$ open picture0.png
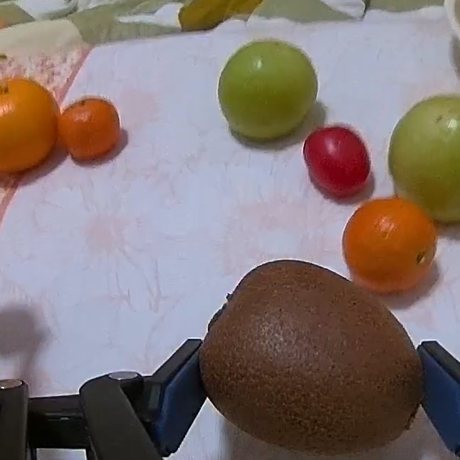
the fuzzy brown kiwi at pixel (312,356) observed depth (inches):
4.5
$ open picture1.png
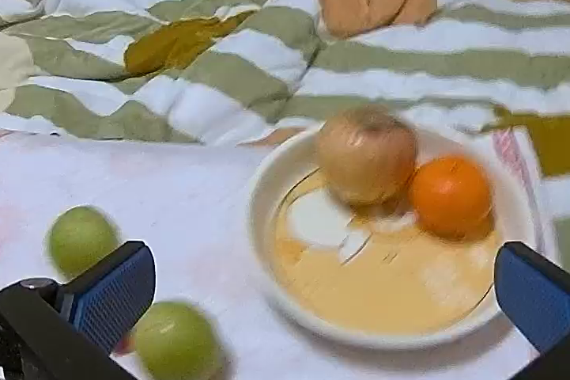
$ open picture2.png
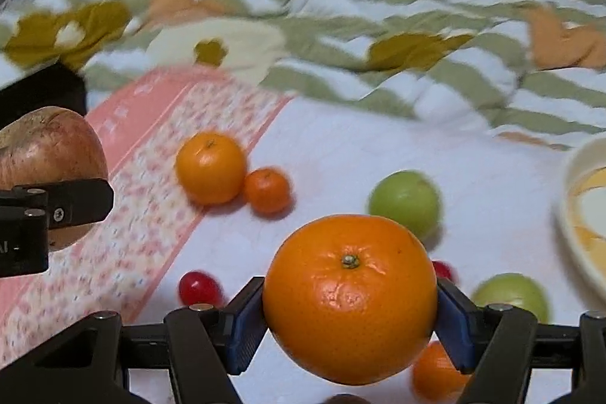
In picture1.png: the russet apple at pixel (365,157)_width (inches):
2.7
